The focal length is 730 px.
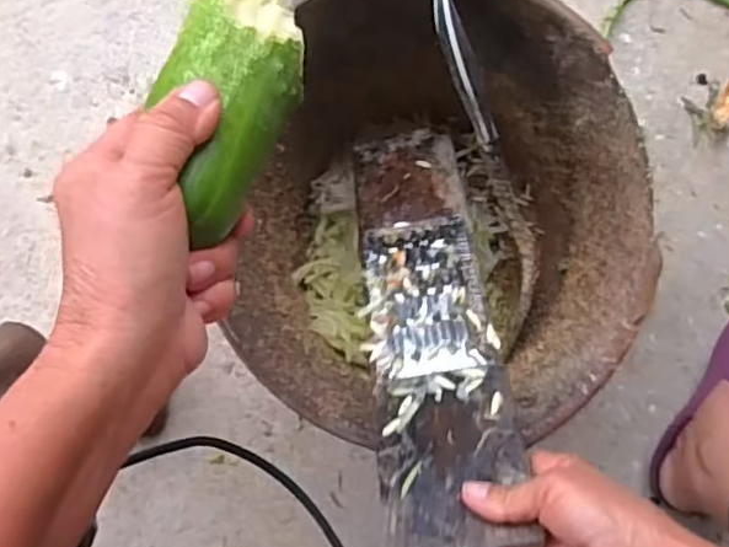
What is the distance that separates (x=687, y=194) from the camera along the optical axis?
70.2 cm

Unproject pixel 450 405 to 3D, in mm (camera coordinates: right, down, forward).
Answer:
(52, 79, 440)

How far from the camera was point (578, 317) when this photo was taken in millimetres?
544

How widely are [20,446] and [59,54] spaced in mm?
596

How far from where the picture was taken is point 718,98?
0.697 meters

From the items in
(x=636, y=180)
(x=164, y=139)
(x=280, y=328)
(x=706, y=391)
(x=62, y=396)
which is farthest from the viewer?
(x=706, y=391)

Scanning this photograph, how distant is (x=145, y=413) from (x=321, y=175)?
0.443 metres

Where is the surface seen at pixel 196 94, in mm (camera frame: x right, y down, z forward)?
(-66, -70, 284)

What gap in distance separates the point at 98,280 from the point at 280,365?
10.49 inches

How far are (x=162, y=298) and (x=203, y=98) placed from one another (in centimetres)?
8.0

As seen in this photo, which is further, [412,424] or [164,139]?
[412,424]

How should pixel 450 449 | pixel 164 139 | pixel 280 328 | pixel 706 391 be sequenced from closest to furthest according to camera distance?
pixel 164 139
pixel 450 449
pixel 280 328
pixel 706 391

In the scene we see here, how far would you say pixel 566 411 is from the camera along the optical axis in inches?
18.56

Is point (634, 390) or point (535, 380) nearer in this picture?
point (535, 380)

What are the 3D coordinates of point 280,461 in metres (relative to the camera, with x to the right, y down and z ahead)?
(-0.080, 0.181, 0.706)

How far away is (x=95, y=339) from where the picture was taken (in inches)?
9.95

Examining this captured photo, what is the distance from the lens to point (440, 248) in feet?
1.688

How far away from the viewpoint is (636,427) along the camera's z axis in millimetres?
688

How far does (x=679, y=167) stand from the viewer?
70.7 centimetres

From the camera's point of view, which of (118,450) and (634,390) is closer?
(118,450)

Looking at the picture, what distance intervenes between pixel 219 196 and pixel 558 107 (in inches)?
14.22

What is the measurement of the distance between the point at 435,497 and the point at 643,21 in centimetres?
54.1

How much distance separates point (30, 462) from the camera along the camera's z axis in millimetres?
243
